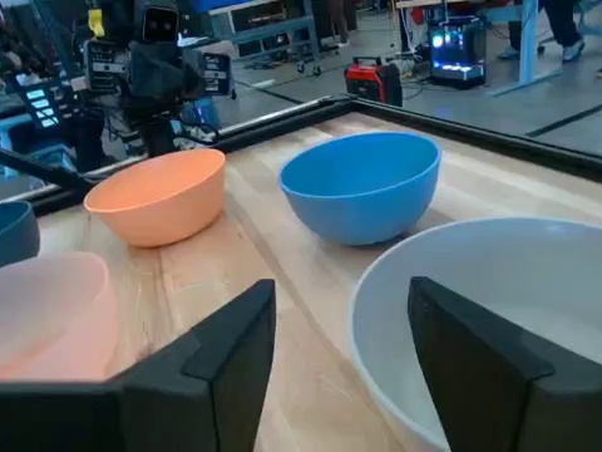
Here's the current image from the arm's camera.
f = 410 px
Q1. left or right for the orange bowl at pixel (x=171, y=207)
A1. Left.

Q2. How far sideways must you move the gripper to be aligned with the light blue bowl at pixel (x=358, y=182)?
A2. Right 4.0 cm.

Q3. how far ahead of the gripper tips is the light blue bowl at pixel (x=358, y=182) along its axis
A3. 33.9 cm.

Q4. The orange bowl at pixel (x=171, y=207): still ahead of the fingertips after they advance 80 cm in the direction they face?
A4. No.

